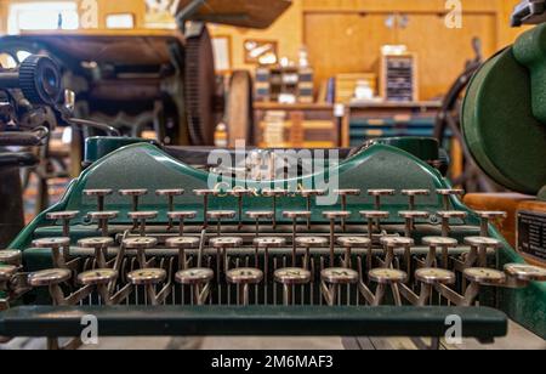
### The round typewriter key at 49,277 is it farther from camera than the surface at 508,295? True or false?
False.

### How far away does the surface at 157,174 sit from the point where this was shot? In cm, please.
27 cm.

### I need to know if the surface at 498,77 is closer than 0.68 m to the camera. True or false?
True.

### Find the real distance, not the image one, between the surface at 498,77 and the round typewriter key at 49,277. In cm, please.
21 cm.

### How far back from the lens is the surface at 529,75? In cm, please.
29 cm.

